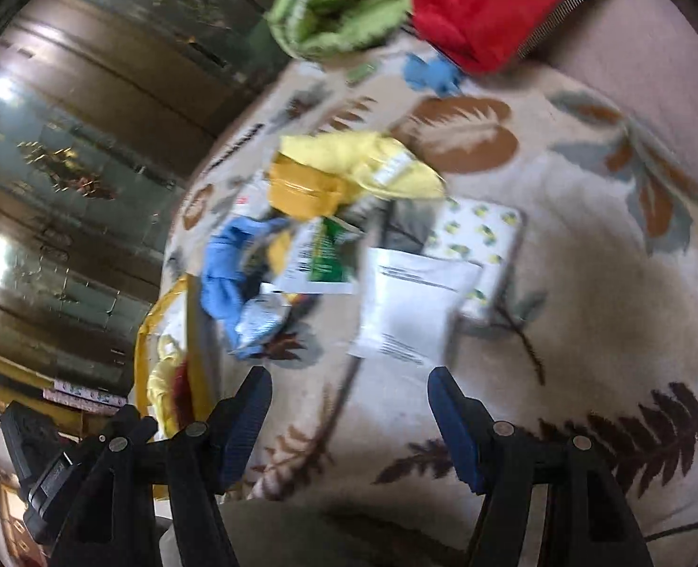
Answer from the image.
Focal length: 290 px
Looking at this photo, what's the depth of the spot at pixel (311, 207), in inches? 9.8
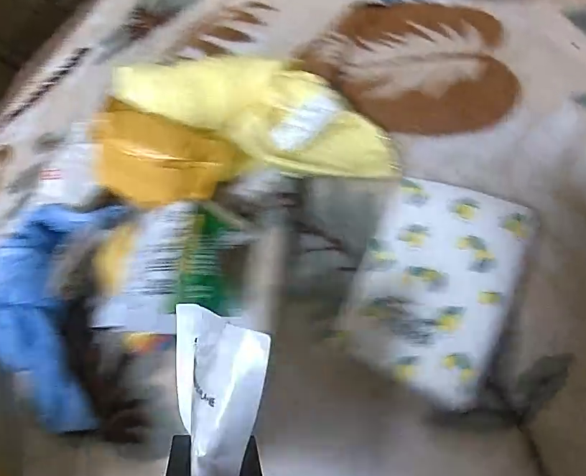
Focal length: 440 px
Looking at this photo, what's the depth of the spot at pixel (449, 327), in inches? 5.1
